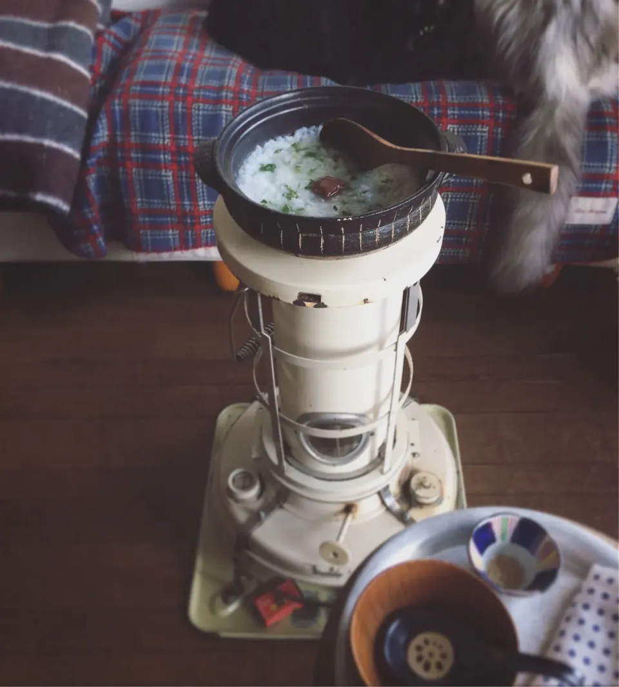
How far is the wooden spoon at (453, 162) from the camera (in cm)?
69.4
